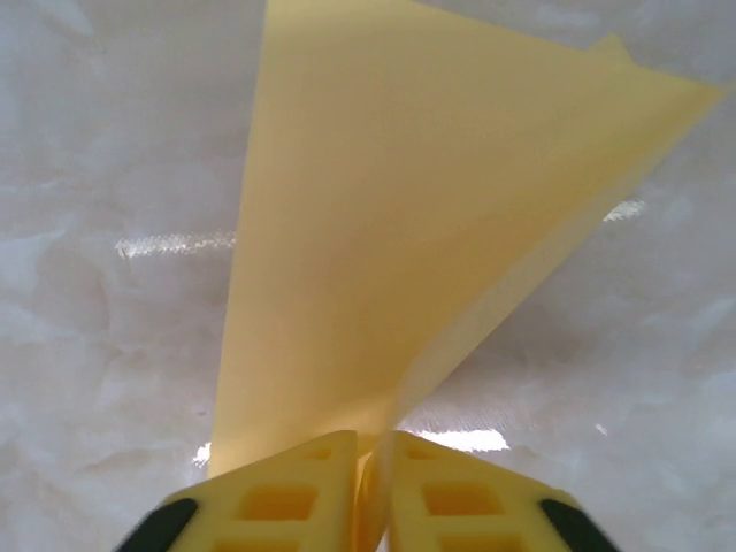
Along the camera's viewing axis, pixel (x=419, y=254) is 113 mm out.
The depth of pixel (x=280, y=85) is 106 mm.
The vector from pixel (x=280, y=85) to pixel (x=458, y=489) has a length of 93 mm.
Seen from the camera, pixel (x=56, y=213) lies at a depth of 115 mm.
